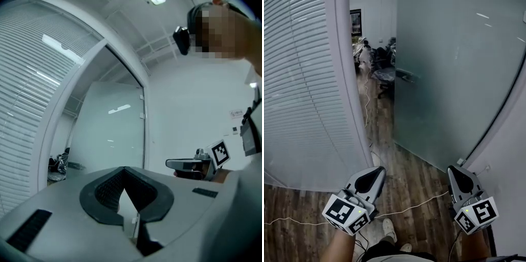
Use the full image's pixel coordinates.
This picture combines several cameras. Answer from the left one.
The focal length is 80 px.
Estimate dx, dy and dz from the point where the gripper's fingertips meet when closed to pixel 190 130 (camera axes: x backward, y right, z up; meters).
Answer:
(-0.831, 0.824, 0.060)

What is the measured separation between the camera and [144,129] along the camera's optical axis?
1.097 metres

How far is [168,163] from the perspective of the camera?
0.216m

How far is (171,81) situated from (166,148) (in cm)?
130.0

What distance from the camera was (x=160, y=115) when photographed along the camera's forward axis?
1255 mm

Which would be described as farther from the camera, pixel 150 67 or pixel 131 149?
pixel 150 67

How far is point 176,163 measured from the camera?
20.1 cm

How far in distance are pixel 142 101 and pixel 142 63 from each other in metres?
1.160

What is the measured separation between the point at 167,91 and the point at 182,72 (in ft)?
1.920

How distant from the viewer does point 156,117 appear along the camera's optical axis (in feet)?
4.216

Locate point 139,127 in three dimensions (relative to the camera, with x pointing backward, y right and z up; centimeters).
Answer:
(-102.1, 11.9, 4.4)

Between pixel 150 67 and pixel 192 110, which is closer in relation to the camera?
pixel 192 110

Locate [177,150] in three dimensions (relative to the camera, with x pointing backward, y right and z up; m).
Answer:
(-0.963, 0.625, -0.256)

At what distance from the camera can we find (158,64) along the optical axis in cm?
167.7

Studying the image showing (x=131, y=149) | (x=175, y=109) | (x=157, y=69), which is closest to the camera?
(x=131, y=149)

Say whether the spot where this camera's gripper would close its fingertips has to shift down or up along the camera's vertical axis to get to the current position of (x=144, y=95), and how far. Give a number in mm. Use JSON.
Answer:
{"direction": "up", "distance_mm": 655}

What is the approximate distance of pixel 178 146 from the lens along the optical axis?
3.190 feet

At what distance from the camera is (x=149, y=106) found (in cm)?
131.2

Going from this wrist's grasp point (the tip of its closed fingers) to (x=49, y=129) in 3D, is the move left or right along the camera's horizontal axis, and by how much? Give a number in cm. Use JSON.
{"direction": "left", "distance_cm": 33.9}

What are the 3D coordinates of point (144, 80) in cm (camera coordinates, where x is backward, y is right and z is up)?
(-134.5, 27.2, 97.4)

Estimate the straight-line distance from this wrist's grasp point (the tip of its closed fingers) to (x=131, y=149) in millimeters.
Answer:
721

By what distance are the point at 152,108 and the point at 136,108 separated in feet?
1.631

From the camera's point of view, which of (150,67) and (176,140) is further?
(150,67)

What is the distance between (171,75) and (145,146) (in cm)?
158.0

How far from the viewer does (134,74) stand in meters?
1.103

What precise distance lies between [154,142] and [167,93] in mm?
943

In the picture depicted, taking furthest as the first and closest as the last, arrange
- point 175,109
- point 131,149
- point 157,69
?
point 157,69 → point 175,109 → point 131,149
